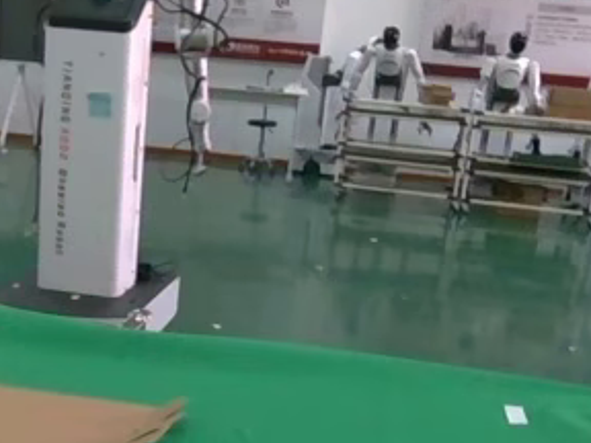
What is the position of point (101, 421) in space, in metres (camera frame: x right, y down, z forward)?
(-0.150, 0.155, 0.603)

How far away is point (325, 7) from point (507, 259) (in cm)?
271.2

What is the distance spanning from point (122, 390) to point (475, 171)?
5.459 metres

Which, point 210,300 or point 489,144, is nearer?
point 210,300

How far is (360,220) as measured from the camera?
17.522 ft

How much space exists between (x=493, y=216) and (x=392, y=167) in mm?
828

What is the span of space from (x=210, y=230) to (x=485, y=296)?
1.614 meters

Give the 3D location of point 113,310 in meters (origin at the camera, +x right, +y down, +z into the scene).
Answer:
(-0.574, 0.282, 2.493)

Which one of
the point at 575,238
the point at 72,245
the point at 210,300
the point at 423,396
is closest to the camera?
the point at 423,396

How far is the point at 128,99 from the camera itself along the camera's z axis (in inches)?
98.07

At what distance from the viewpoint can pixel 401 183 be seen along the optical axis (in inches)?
243.81

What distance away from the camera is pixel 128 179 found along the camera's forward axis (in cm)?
254.8

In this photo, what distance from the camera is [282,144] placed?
6.543m

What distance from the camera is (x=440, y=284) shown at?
4113mm

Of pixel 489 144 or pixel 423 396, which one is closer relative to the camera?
pixel 423 396

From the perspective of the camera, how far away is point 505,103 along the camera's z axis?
589.5cm

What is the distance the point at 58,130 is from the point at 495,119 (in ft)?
12.694

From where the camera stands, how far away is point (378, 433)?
0.638 metres

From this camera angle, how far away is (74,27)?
2437 millimetres

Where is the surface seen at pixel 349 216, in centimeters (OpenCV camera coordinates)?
(34.9, -2.5, 536.7)

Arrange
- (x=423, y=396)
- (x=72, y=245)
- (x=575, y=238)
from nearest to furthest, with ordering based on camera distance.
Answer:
1. (x=423, y=396)
2. (x=72, y=245)
3. (x=575, y=238)

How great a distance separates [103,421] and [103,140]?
1.969m
